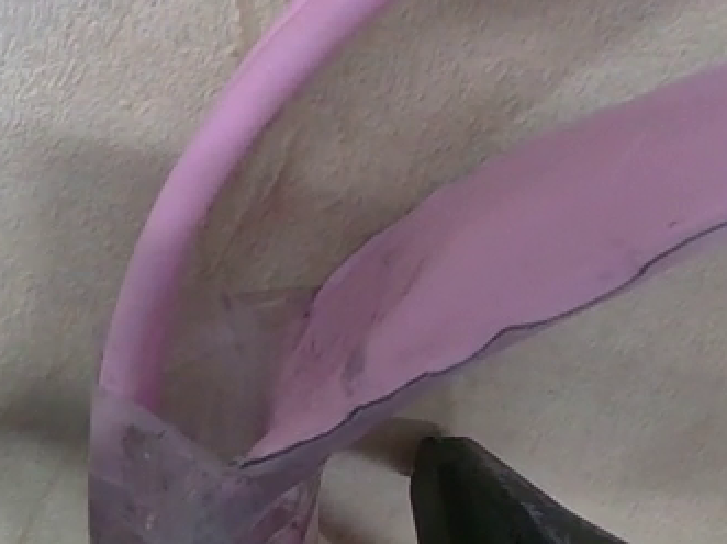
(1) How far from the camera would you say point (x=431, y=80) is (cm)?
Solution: 12.6 cm.
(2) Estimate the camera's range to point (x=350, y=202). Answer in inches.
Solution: 5.2 in.
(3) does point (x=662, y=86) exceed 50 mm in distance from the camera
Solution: Yep.
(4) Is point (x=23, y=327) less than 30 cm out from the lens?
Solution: Yep.
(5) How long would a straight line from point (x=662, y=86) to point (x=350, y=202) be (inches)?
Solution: 1.7 in.
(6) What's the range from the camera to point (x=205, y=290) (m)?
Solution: 0.136 m.
